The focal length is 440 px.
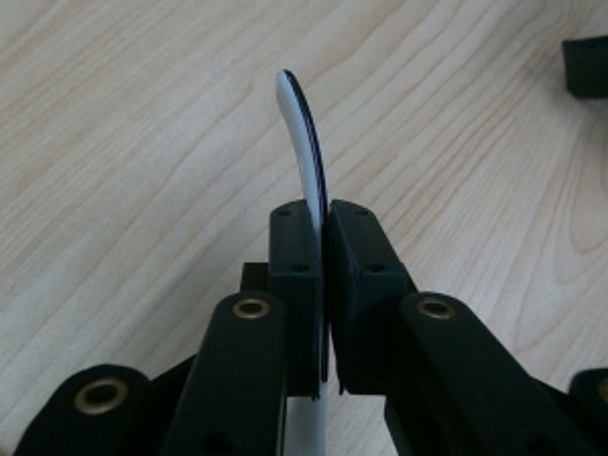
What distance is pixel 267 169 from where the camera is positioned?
0.156m

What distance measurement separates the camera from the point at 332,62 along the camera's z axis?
177 mm

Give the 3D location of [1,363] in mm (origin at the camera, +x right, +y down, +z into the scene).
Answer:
(-87, 39, 121)

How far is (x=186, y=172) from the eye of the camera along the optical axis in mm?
151

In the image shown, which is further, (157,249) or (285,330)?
(157,249)

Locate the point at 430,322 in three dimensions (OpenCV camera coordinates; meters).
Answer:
(0.020, 0.015, 0.071)

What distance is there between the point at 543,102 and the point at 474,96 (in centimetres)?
3.0

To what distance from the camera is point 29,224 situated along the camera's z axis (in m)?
0.136

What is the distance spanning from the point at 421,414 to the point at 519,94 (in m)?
0.159

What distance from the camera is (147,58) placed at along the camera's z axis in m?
0.164

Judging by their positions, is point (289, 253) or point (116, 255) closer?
point (289, 253)

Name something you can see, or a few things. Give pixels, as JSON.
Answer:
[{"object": "thin white spoon handle", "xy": [301, 141]}]

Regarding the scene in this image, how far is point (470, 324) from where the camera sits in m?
0.071

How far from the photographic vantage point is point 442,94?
179mm

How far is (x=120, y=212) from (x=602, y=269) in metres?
0.169

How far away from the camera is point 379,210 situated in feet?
0.515

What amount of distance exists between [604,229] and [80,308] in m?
0.184

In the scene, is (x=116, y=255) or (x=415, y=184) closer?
(x=116, y=255)
